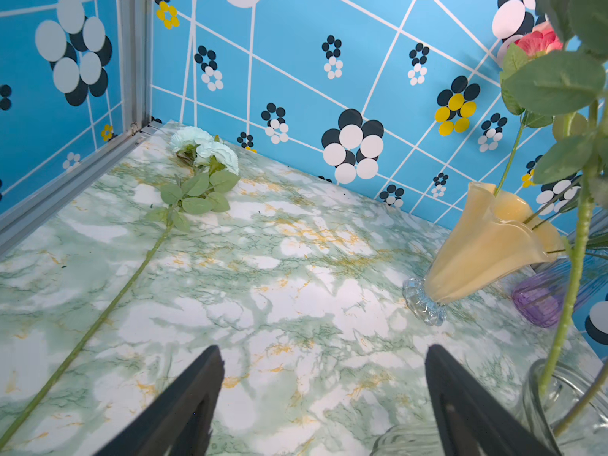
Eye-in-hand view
Input: If the robot grabbed at the view's centre and missed the vase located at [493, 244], which way should the next attempt move, left or right?
Output: right
Input: Would the horizontal pixel coordinate of the centre be smaller than that of the vase?
Output: yes
Input: Using a depth slice that isolates whichever of the green leaf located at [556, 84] and the vase is nearer, would the slice contain the vase?
Output: no
Input: Turn the image a quarter turn counterclockwise. Which of the green leaf or the vase would then be further right?
Output: the vase
